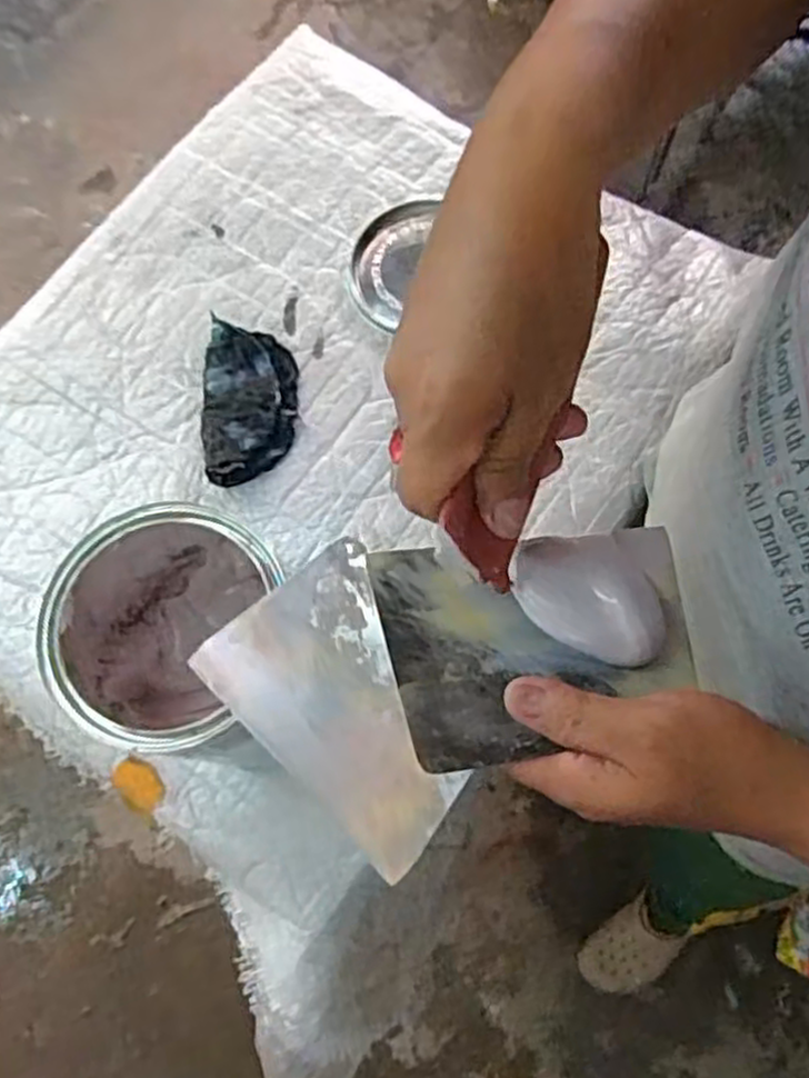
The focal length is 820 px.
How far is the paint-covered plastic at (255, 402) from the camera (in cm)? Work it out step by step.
Endpoints: (239, 326), (230, 488)
Real span ≈ 15.2 cm
Apparent span = √((239 − 230)² + (488 − 326)²) = 162 px
Depth = focal length × real span ÷ apparent span = 820 × 15.2 ÷ 162 = 76.9 cm
